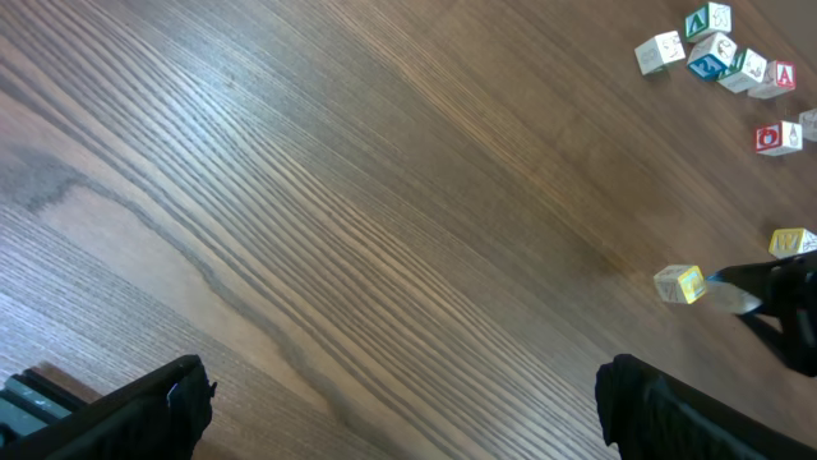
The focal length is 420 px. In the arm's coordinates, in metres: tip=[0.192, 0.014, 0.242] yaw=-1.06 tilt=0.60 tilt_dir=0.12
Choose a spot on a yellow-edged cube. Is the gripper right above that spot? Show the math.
Yellow-edged cube: at (681, 284)
Where the gripper would land: (329, 299)
Gap right in the picture ≈ 0.332 m
Gap up in the picture ≈ 0.012 m
Picture right, in the arm's axes = (cos(yaw), sin(yaw)) = (cos(-1.06), sin(-1.06)) = (0.489, -0.872)
Picture up, in the arm's axes = (-sin(yaw), cos(yaw)) = (0.872, 0.489)
Move = gap right × picture right + gap up × picture up = 0.332 × (0.489, -0.872) + 0.012 × (0.872, 0.489) = (0.173, -0.284) m
Goal = tip + move = (0.192, 0.014) + (0.173, -0.284) = (0.365, -0.270) m
Distance to move = √(0.173² + (-0.284)²) = 0.333 m
Lined up (within 0.02 m)? 0.333 ≥ 0.02, so no
